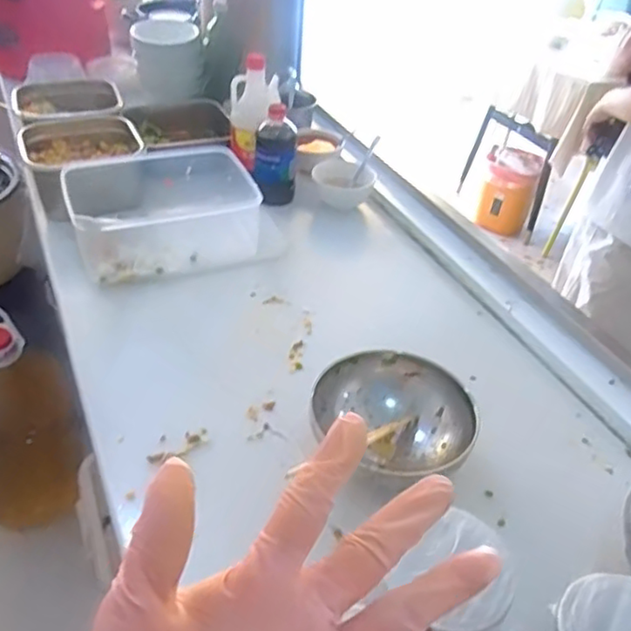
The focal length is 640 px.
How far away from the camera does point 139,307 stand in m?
0.94

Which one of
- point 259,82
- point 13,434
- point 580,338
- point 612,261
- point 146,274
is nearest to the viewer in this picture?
point 580,338

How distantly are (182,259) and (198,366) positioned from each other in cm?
18.8

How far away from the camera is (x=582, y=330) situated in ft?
2.69

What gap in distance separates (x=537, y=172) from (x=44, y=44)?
182.7 cm

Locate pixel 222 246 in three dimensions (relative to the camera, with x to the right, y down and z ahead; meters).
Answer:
(-0.137, -0.102, 0.942)

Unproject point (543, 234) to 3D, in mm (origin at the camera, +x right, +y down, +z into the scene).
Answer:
(921, -326, 2581)

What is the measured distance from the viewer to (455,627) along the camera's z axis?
43.6 centimetres

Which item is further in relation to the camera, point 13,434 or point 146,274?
point 13,434

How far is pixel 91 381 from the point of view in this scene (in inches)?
37.12

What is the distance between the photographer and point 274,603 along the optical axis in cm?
22.4

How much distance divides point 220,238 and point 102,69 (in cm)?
77.8

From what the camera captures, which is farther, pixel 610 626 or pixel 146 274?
pixel 146 274

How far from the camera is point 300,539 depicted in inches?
9.22

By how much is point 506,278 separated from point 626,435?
27.4cm

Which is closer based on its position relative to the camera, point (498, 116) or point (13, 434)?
point (13, 434)

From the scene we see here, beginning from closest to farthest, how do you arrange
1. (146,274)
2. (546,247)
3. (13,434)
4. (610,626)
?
(610,626), (146,274), (13,434), (546,247)

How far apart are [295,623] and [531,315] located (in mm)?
707

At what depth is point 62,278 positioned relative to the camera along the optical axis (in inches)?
36.00

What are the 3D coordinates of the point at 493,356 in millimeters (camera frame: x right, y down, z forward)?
(231, 54, 828)

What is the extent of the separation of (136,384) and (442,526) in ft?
2.05

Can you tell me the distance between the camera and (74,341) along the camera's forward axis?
917 millimetres

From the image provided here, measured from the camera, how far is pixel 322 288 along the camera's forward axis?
967 mm
